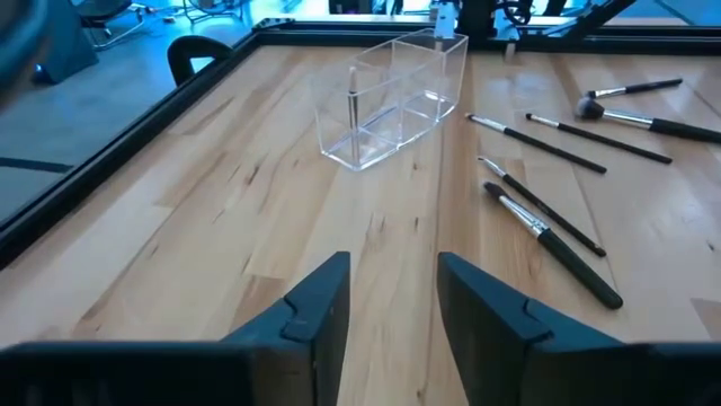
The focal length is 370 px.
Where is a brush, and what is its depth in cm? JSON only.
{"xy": [587, 276], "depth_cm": 24.6}
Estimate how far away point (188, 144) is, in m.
0.406
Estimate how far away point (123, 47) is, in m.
3.263
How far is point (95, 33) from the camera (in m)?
3.369
